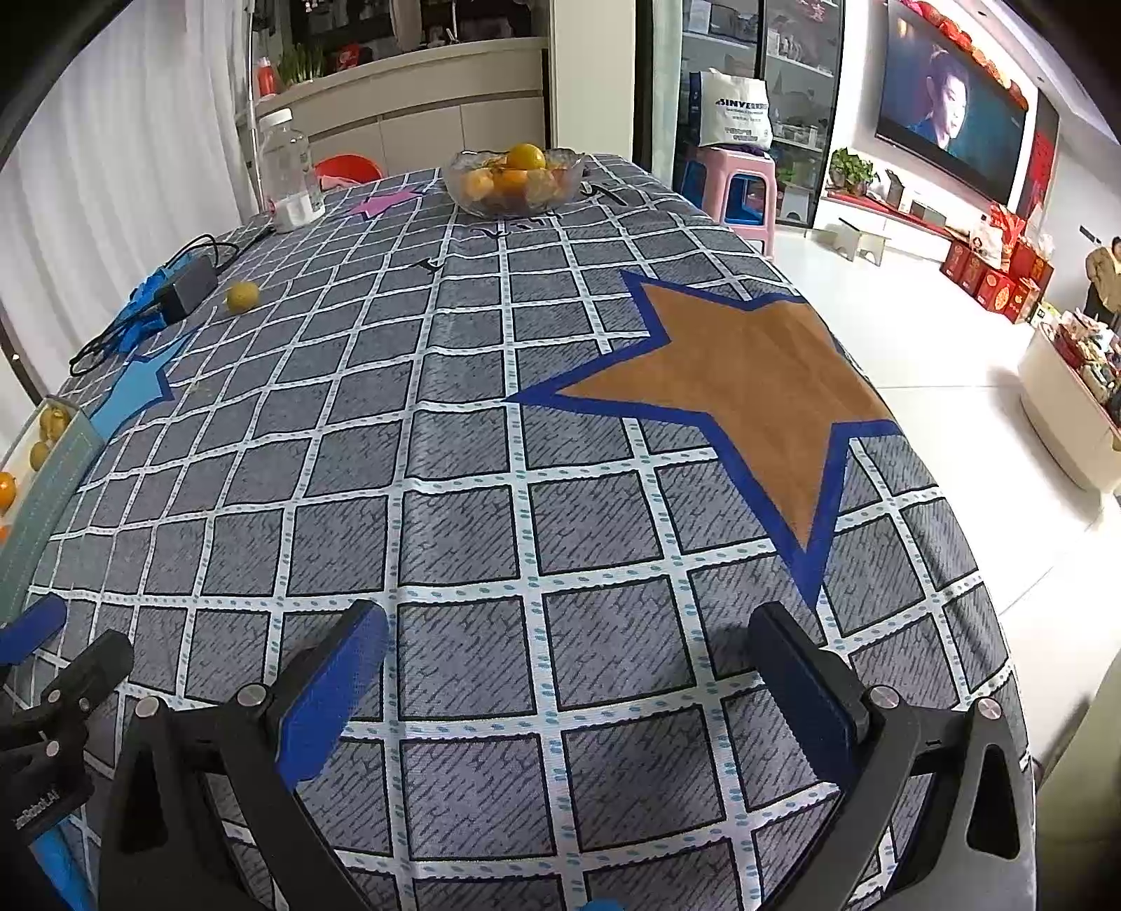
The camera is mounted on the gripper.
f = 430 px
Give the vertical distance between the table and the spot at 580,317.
Its height is 0.000 m.
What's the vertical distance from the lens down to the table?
The camera is at 0.115 m.
